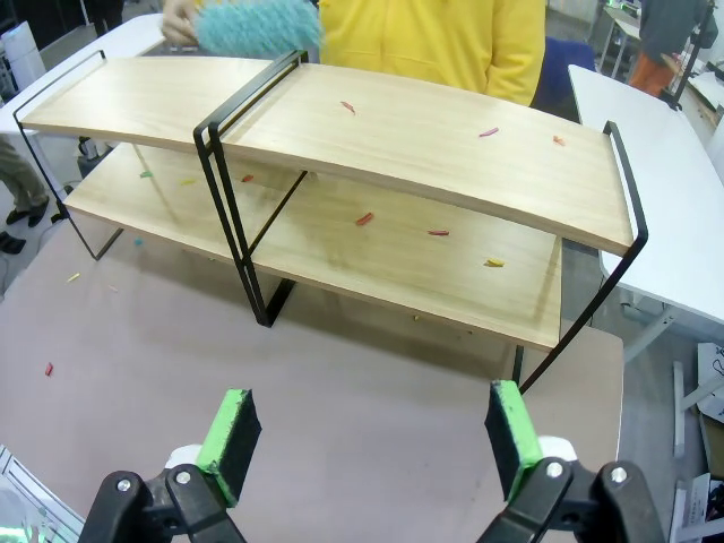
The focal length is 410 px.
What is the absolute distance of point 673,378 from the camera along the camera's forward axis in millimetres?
1217

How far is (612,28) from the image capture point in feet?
8.156

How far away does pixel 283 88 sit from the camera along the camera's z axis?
428mm

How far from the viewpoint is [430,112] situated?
40.3 centimetres

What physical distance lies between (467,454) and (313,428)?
0.714 feet

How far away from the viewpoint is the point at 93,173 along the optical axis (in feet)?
2.060

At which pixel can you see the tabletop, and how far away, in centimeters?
(341, 395), 57.3 centimeters

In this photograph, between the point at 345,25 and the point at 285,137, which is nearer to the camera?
the point at 285,137

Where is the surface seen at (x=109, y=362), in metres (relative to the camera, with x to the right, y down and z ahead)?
(-0.424, 0.139, 0.584)

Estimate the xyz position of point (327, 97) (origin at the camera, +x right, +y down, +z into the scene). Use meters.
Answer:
(-0.038, -0.197, 0.415)

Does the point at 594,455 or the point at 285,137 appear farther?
the point at 594,455

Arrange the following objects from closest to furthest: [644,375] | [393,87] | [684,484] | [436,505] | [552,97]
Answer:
1. [393,87]
2. [436,505]
3. [684,484]
4. [644,375]
5. [552,97]

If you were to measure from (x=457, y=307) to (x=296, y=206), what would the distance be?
0.265 meters

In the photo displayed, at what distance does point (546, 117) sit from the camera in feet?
1.379

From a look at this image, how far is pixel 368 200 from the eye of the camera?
0.580 meters

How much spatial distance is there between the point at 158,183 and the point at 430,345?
51.1cm

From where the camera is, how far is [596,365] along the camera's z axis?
59.8 cm

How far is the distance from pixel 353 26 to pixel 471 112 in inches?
11.36
